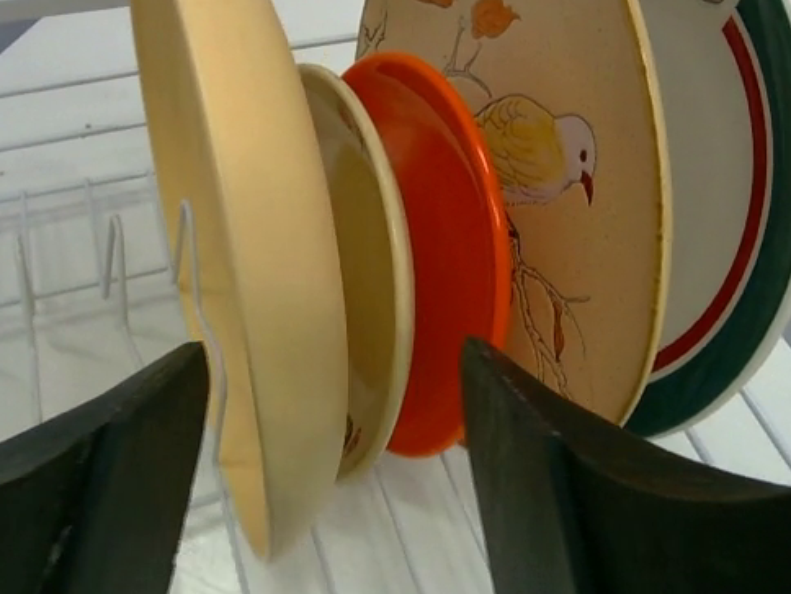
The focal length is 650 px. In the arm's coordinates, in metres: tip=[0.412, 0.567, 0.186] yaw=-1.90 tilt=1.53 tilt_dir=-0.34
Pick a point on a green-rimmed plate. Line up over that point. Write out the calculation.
Green-rimmed plate: pixel (746, 90)
Spot straight below the gripper: (333, 356)
Error right in the image ~ 0.107 m
Error up in the image ~ 0.063 m
Image right, in the arm's axes = (cos(yaw), sin(yaw)) = (cos(-1.90), sin(-1.90)) = (-0.323, -0.946)
Image up, in the arm's axes = (-sin(yaw), cos(yaw)) = (0.946, -0.323)
Move = error right * image right + error up * image up = 0.107 * (-0.323, -0.946) + 0.063 * (0.946, -0.323) = (0.025, -0.122) m
Goal = tip + move = (0.412, 0.567) + (0.025, -0.122) = (0.437, 0.445) m
Length of the move = sqrt(0.025**2 + (-0.122)**2) = 0.125 m
Lined up before moving (within 0.02 m)? 0.125 >= 0.02, so no
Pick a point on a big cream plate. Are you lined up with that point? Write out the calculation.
Big cream plate: pixel (224, 203)
Spot straight below the gripper: (333, 356)
Error right in the image ~ -0.021 m
Error up in the image ~ 0.005 m
Image right, in the arm's axes = (cos(yaw), sin(yaw)) = (cos(-1.90), sin(-1.90)) = (-0.323, -0.946)
Image up, in the arm's axes = (-sin(yaw), cos(yaw)) = (0.946, -0.323)
Move = error right * image right + error up * image up = -0.021 * (-0.323, -0.946) + 0.005 * (0.946, -0.323) = (0.012, 0.018) m
Goal = tip + move = (0.412, 0.567) + (0.012, 0.018) = (0.424, 0.585) m
Length of the move = sqrt(0.012**2 + 0.018**2) = 0.022 m
Lined up (within 0.02 m)? 0.022 >= 0.02, so no
